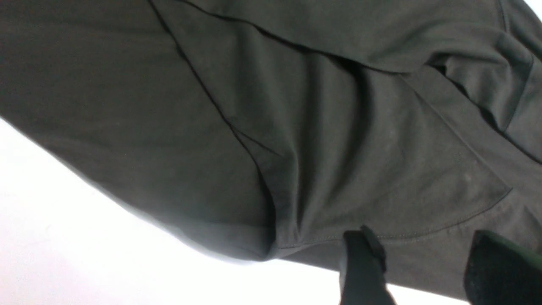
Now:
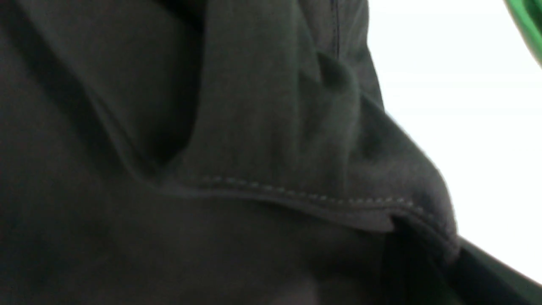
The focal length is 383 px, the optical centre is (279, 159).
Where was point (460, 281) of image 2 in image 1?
on the gripper
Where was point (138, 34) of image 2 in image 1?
out of view
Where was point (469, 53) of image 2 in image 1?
out of view
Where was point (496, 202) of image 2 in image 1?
out of view
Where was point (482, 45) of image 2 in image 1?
out of view
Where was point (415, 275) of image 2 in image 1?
on the gripper
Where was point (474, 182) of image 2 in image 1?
out of view
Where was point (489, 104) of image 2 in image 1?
out of view
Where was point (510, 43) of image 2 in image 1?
out of view
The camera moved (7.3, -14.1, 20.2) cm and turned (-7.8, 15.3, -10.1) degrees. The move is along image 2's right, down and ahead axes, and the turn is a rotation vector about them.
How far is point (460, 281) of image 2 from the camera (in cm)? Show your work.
Same point in image 1: it moves with the camera, so can't triangulate
Depth ≈ 8.8 cm
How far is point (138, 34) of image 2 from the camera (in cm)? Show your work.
Same point in image 1: out of view, so can't triangulate
Depth ≈ 13.9 cm
